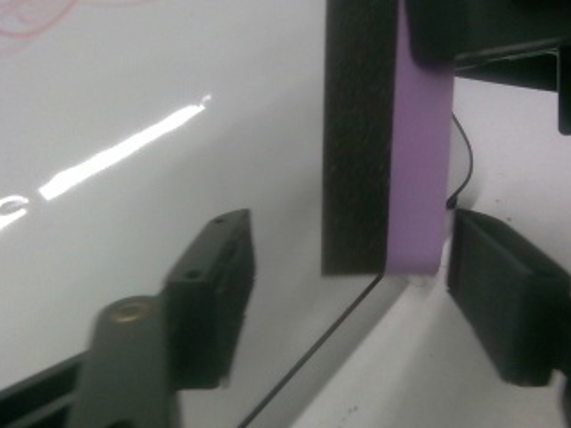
how far away is the spot at (125,266) from the camera in this shot
Give it in mm. No need to be exact. Number only.
161

Give me the depth of the spot at (559,145). Give it in mm. No need to be exact. Number only.
333

Report the point-to-point distance between the spot at (125,266) and the spot at (286,54). Give it in mm. No need to be exact. Number only.
142

Looking at this photo, what's the depth of the spot at (124,213), in mm? No need to be exact. Number only.
165

Please determine how far apart the spot at (252,350) and the spot at (152,65) are. Give it in mm. No need to be exact. Number only.
139

Depth comparison between the spot at (252,350) and the spot at (286,54): which is farther?
spot at (286,54)

How far away does the spot at (77,202) sit from the point where this was shot, in mm? No need to be exact. Number only.
158

